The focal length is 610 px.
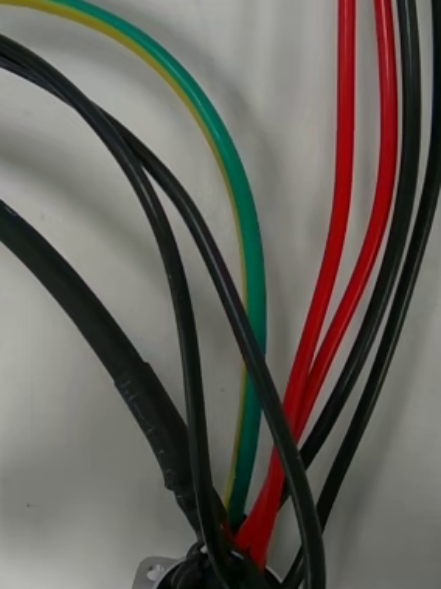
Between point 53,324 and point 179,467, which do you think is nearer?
point 179,467

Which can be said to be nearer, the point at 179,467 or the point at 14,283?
the point at 179,467

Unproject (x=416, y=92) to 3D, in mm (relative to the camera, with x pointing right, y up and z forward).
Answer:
(28, 29, 87)

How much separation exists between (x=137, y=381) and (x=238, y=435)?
22mm

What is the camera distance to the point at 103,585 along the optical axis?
108 mm

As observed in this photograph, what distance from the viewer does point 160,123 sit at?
0.325 feet

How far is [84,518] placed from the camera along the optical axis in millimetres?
108

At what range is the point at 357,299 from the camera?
9.0 centimetres

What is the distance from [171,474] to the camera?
80 millimetres

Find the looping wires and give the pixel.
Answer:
(348, 221)

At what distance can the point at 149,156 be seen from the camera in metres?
0.089

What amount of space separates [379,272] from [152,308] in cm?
3.7

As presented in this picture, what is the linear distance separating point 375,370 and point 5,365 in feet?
0.211

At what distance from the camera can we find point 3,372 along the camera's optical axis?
11.0 centimetres

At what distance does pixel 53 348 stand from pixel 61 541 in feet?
0.118

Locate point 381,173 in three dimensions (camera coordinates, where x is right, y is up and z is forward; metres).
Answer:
(0.023, 0.018, 0.089)

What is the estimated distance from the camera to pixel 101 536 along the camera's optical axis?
108 mm
